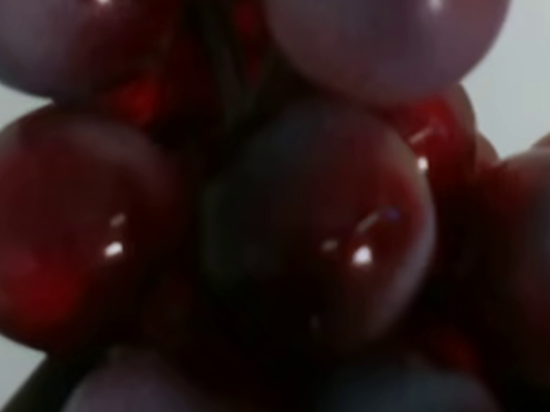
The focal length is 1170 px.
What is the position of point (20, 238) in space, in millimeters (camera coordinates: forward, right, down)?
(92, -20, 3)

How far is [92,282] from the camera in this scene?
0.09 m

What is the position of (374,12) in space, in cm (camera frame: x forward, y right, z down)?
(8.8, 0.8, -1.5)

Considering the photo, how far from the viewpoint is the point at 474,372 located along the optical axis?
95 millimetres

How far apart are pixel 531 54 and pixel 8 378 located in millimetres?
178

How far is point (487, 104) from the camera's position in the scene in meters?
0.33

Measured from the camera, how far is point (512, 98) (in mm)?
334

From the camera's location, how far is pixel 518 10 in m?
0.32

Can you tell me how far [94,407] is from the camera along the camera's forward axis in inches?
3.49

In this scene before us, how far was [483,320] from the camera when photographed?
9.6cm

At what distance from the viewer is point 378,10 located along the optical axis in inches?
3.46

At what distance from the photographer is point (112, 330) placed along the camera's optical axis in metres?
0.10

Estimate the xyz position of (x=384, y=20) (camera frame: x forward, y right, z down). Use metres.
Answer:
(0.088, 0.008, -0.014)
